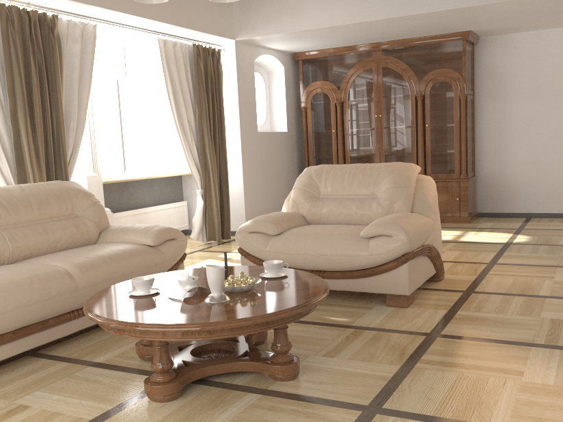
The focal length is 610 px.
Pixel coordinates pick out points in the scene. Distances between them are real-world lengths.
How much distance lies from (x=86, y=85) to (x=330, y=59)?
376cm

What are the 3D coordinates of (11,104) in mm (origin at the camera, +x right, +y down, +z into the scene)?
(-2009, -789, 4558)

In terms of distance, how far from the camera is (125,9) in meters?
5.47

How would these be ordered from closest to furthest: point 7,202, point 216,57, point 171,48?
point 7,202 → point 171,48 → point 216,57

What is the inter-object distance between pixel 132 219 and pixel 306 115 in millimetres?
2963

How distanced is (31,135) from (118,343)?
6.81 feet

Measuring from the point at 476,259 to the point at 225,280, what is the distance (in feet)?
10.1

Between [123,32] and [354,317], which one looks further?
[123,32]

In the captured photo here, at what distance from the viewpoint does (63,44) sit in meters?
5.06

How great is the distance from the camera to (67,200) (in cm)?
416

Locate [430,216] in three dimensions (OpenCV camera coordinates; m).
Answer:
(1.07, 0.04, 4.35)

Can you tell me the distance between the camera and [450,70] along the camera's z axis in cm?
737

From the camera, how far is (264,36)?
6.93m

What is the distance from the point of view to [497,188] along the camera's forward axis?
7.81 m

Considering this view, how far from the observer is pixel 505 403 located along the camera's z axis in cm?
239

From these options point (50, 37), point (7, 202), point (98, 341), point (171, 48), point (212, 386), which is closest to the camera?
point (212, 386)

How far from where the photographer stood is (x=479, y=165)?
25.9 feet

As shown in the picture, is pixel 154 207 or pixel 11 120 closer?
pixel 11 120

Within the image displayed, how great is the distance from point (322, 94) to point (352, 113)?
1.63 ft

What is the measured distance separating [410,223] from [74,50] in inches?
127

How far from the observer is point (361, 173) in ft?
15.0

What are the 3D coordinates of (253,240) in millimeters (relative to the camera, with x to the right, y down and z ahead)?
(-195, 211, 4283)

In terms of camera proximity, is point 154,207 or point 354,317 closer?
point 354,317
